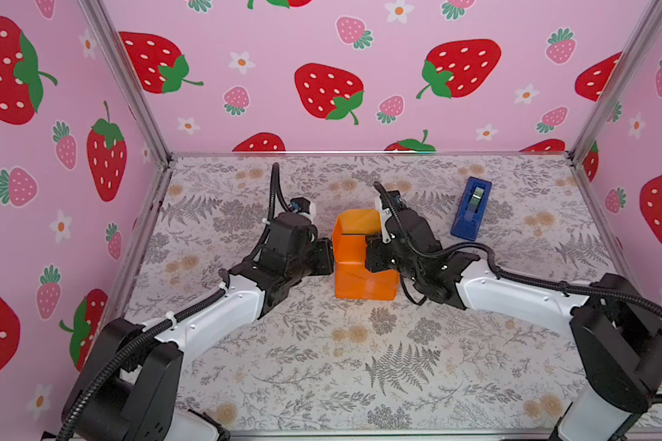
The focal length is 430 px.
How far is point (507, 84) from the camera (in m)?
1.114
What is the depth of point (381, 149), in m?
1.267
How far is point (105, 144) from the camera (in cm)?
99.2
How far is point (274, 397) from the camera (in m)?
0.830
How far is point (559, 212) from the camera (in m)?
1.114
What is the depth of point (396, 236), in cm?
69.0
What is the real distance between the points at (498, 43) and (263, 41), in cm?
55.3
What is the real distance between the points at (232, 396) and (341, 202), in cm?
51.8
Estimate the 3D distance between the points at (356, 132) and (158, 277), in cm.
62.7
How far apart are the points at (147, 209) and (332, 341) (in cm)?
64.5
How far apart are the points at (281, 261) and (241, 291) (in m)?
0.100
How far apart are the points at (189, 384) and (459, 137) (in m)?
0.914
